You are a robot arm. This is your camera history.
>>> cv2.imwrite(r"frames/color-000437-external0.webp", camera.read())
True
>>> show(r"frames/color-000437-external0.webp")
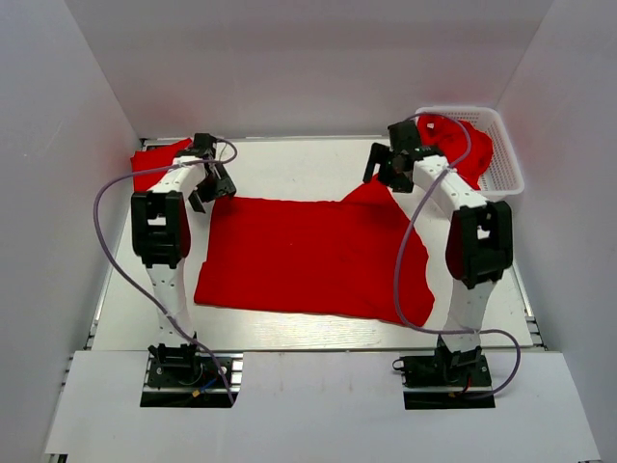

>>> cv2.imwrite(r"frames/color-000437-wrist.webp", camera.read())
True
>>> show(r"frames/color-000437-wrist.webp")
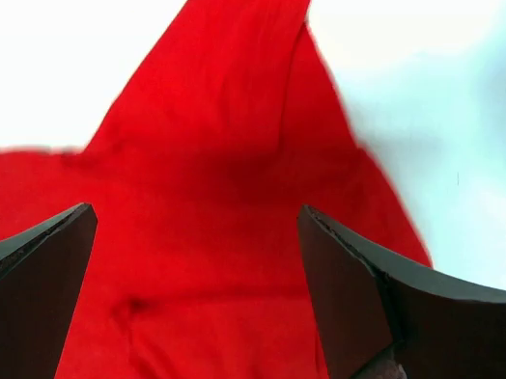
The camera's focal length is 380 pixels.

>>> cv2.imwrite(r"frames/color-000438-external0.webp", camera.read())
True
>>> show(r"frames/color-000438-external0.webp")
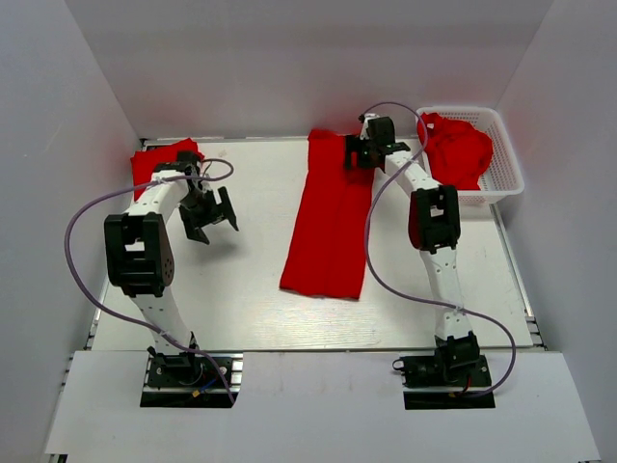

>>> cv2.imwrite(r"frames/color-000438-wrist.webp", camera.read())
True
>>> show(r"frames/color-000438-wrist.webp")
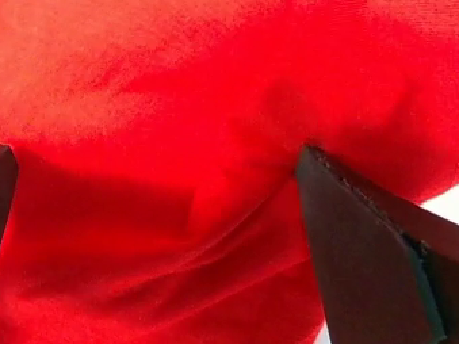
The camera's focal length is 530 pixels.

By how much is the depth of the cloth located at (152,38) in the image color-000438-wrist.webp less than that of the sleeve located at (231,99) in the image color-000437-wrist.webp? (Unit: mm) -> 91
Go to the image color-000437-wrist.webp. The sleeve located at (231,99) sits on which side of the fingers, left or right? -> right
